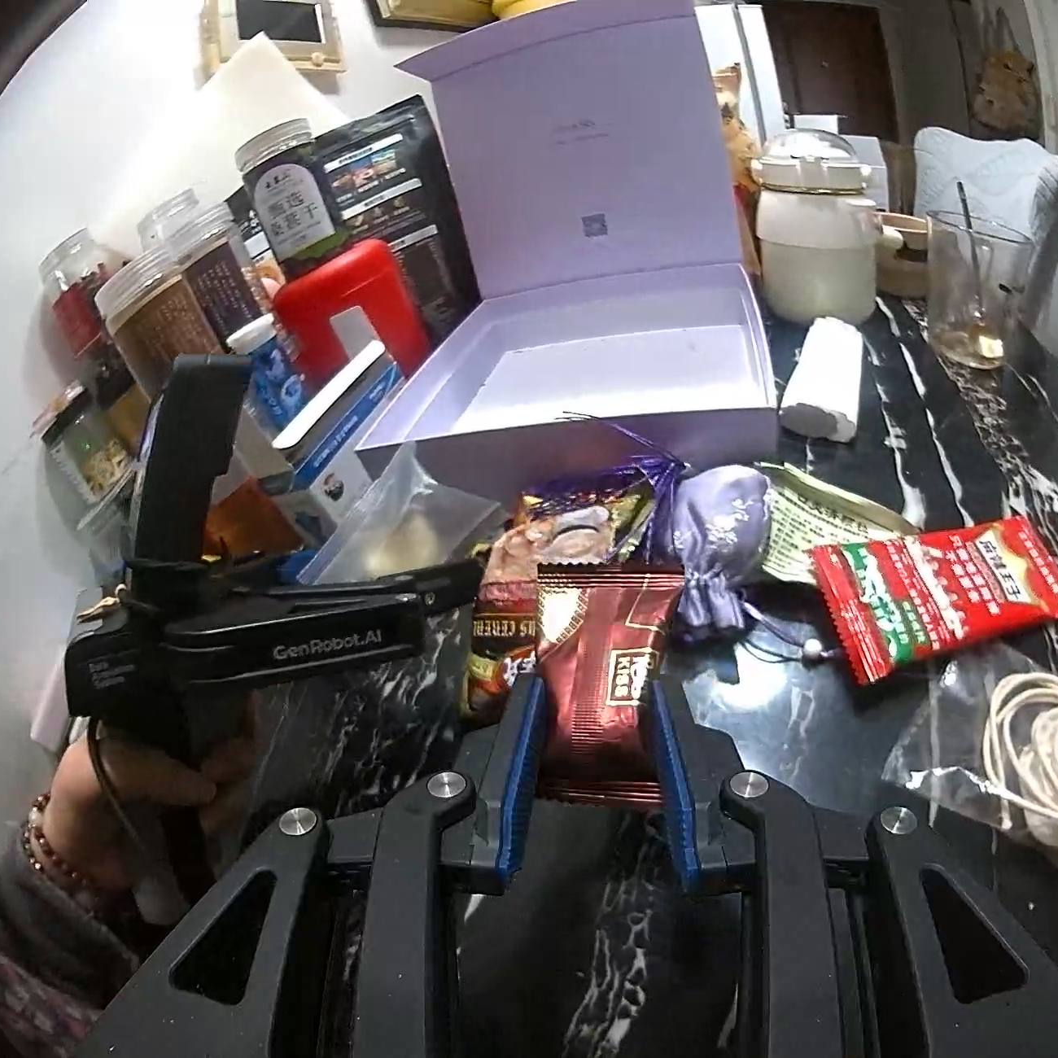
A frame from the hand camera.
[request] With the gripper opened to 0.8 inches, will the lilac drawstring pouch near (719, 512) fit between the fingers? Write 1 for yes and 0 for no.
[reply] 0
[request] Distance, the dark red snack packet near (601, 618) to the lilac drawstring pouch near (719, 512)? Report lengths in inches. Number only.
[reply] 2.9
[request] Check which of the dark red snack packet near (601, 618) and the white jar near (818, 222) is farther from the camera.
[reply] white jar
